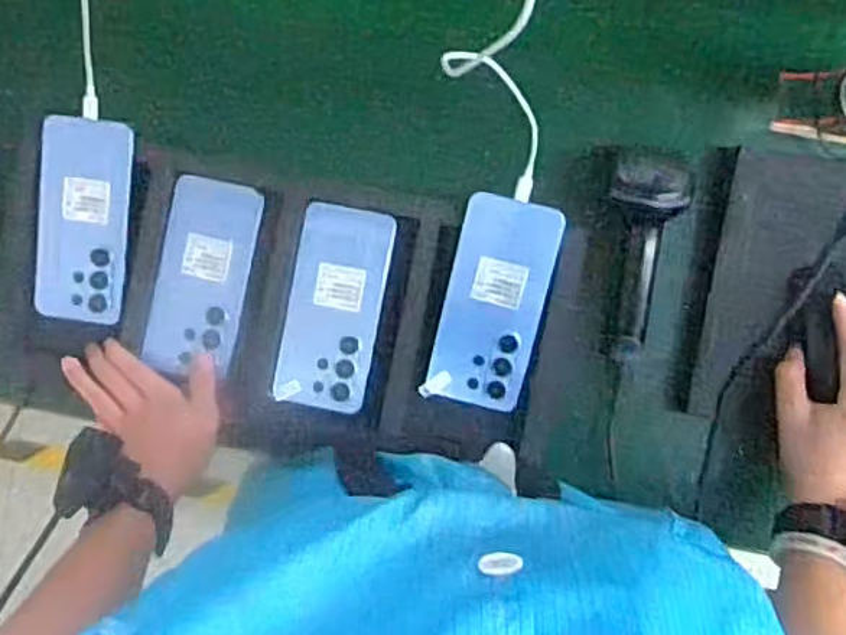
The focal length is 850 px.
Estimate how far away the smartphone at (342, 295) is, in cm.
71.2
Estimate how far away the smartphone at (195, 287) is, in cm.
71.5
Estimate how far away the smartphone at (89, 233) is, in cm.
71.6
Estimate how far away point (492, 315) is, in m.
0.685
